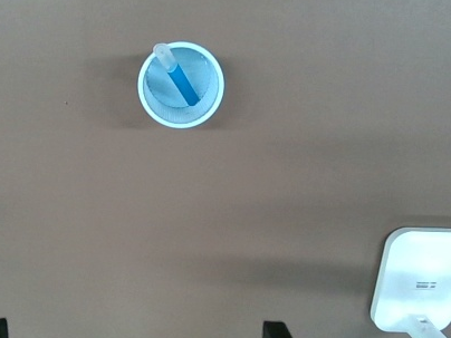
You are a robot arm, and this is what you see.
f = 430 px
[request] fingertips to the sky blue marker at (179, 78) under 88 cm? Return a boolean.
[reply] true
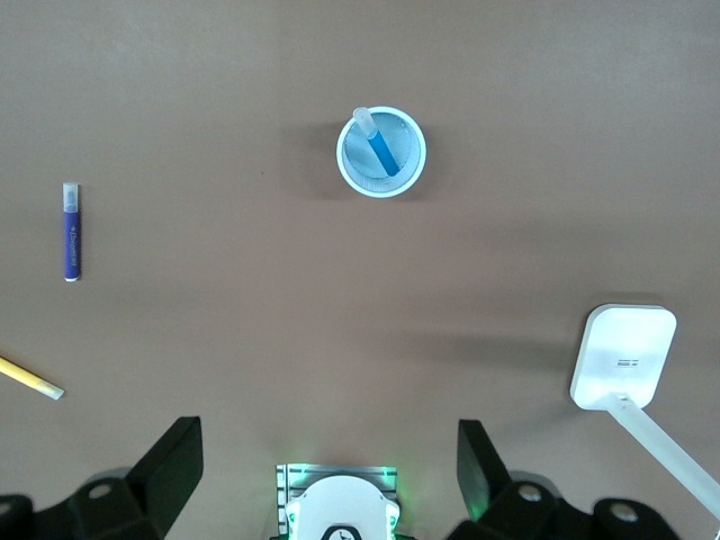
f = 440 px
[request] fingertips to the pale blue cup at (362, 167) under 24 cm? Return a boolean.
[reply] false
